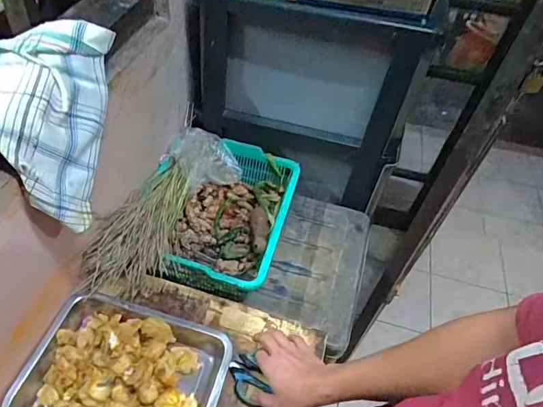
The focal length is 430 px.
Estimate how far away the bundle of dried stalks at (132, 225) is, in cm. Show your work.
Opposite edges: (81, 289), (189, 194)
Real size ≈ 28.6 cm
Size in pixels = √((189 − 81)² + (289 − 194)²) = 144 px
Depth = focal length × real size ÷ size in pixels = 430 × 28.6 ÷ 144 = 85.4 cm
